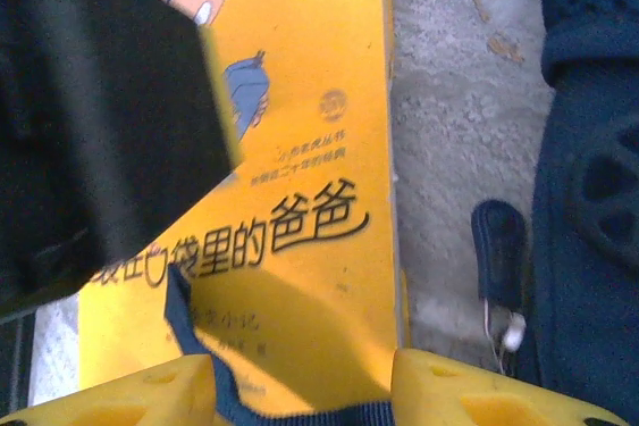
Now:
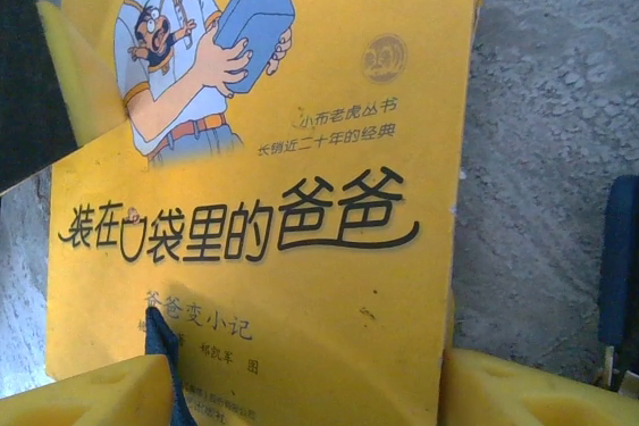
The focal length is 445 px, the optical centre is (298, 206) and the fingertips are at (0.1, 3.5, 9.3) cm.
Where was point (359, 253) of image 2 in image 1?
[330, 243]
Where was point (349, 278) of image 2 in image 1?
[325, 264]
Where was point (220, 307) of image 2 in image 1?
[231, 307]
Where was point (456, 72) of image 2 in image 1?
[380, 108]
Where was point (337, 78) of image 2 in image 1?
[302, 122]
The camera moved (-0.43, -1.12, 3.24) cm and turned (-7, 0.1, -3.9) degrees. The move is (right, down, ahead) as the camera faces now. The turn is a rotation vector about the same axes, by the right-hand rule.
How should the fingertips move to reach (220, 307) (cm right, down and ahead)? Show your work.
Match in image 1: (231, 307)
Lens distortion: small
Corrected for the turn = (231, 307) rotated by (7, -0.1, 3.9) degrees = (227, 246)
Parallax in y = 246 - 307 = -61 px
Pixels from centre = 246 - 206 = 40 px
Depth = (focal length * move down - pixels from centre * move ahead) / parallax = (445 * (-1.12) - 40 * 3.24) / (-61) = (-498.4 - 129.6) / (-61) = -628 / (-61) = 10.3 cm
Right of the camera = (x - centre x) * depth / focal length = (220 - 298) * 10.3 / 445 = -1.8 cm
Down from the camera = (y - centre y) * depth / focal length = (307 - 206) * 10.3 / 445 = 2.3 cm
From the fingertips = (right, down, depth) - fingertips = (-1.8, 2.3, 10.3) - (0.1, 3.5, 9.3) = (-1.9, -1.2, 1.0) cm
Would closing now pinch that exact spot? maybe
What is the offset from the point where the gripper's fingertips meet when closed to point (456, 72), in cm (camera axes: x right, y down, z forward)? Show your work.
Match in image 1: (380, 108)
Lens distortion: small
Corrected for the turn = (380, 108) rotated by (7, -0.1, 3.9) degrees = (391, 55)
Parallax in x = 391 - 456 = -65 px
Pixels from centre = 391 - 298 = 93 px
Depth = (focal length * move right - pixels from centre * move ahead) / parallax = (445 * (-0.43) - 93 * 3.24) / (-65) = (-191.35 - 301.32) / (-65) = -492.67 / (-65) = 7.6 cm
Right of the camera = (x - centre x) * depth / focal length = (456 - 298) * 7.6 / 445 = 2.7 cm
Down from the camera = (y - centre y) * depth / focal length = (72 - 206) * 7.6 / 445 = -2.3 cm
From the fingertips = (right, down, depth) - fingertips = (2.7, -2.3, 7.6) - (0.1, 3.5, 9.3) = (2.6, -5.8, -1.7) cm
Would closing now pinch that exact spot? no
